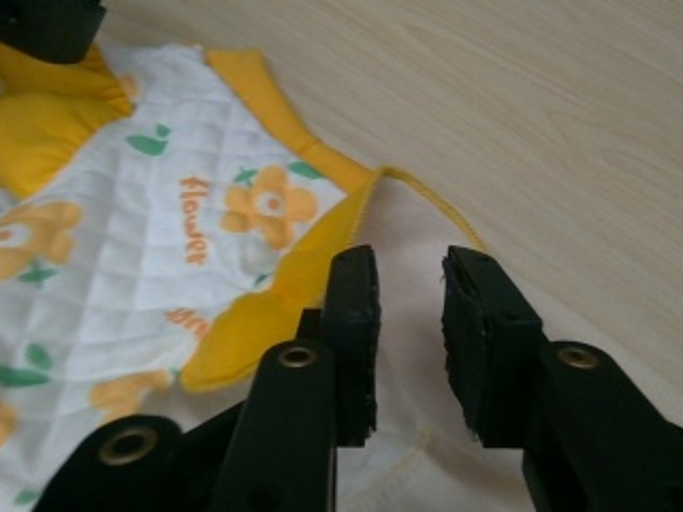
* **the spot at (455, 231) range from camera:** 164 mm.
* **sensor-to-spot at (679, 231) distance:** 159 mm.
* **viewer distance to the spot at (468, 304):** 81 mm.
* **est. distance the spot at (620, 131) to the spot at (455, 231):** 82 mm.
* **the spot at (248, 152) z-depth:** 158 mm.
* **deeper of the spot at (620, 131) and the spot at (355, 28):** The spot at (355, 28).
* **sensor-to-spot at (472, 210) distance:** 167 mm.
